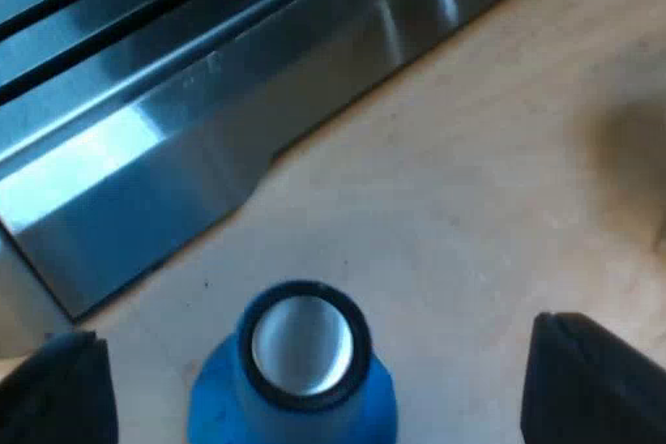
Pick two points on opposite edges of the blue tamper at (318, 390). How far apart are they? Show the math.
Actual span ≈ 4.9 cm
Edge pixels: (192, 390), (393, 390)
Apparent span = 393 − 192 = 201 px
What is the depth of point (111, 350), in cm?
20.8
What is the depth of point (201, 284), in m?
0.217
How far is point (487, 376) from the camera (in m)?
0.209
